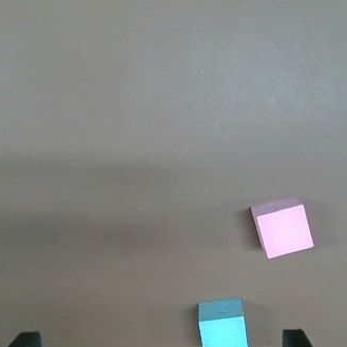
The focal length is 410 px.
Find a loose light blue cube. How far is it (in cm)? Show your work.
Pixel: (224, 330)
Edge pixels: (200, 332), (246, 326)
Size in pixels = √((246 − 200)² + (332 − 326)²) = 46 px
Physical size ≈ 6.3 cm
Depth = focal length × physical size / size in pixels = 410 × 6.3 / 46 = 56.2 cm
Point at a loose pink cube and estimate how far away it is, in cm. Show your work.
Pixel: (284, 227)
Edge pixels: (276, 200), (289, 254)
Size in pixels = √((289 − 276)² + (254 − 200)²) = 56 px
Physical size ≈ 7.3 cm
Depth = focal length × physical size / size in pixels = 410 × 7.3 / 56 = 53.4 cm
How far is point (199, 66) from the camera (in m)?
0.55
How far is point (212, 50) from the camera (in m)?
0.55
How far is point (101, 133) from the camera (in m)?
0.56
